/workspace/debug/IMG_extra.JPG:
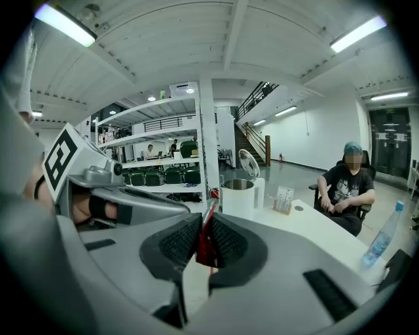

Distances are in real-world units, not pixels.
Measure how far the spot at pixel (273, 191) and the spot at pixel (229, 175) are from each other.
4.9 ft

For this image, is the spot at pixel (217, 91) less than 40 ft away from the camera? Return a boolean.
true

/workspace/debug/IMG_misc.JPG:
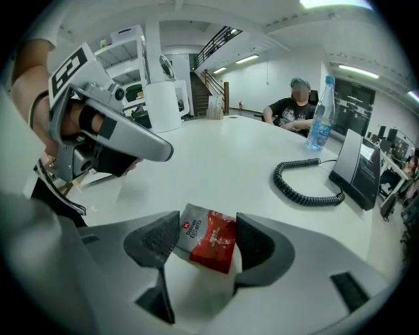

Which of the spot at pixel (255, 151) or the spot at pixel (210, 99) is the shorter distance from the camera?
the spot at pixel (255, 151)

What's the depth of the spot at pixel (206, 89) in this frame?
13.6 ft

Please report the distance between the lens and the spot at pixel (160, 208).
0.4 ft

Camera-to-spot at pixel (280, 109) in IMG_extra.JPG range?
11.5 ft

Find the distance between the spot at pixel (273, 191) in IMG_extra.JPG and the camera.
6.7 ft

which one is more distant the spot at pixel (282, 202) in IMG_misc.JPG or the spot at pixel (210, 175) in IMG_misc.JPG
the spot at pixel (210, 175) in IMG_misc.JPG

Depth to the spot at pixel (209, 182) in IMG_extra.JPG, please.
5.8 ft

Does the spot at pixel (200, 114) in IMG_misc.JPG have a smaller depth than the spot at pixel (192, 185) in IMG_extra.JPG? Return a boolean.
false

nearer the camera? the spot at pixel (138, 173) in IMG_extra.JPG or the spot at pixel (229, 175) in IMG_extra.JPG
the spot at pixel (138, 173) in IMG_extra.JPG

